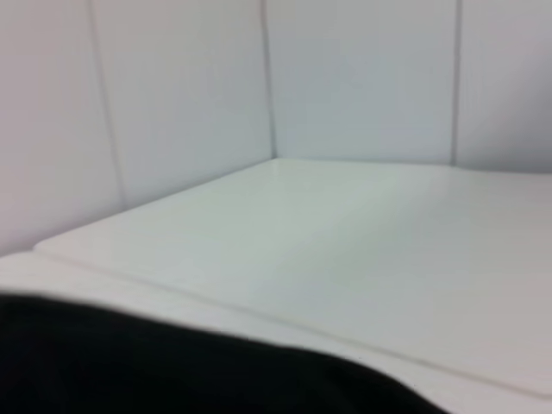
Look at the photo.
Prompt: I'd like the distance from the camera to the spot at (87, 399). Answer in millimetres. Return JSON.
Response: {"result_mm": 380}

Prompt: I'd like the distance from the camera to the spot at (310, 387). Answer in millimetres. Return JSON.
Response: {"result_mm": 368}

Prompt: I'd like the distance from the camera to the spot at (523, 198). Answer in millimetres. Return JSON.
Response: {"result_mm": 732}

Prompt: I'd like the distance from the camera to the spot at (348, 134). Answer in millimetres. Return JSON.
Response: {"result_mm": 1032}

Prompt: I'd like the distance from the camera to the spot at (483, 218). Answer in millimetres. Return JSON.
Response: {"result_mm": 668}

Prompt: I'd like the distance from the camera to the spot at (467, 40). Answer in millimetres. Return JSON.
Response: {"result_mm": 853}

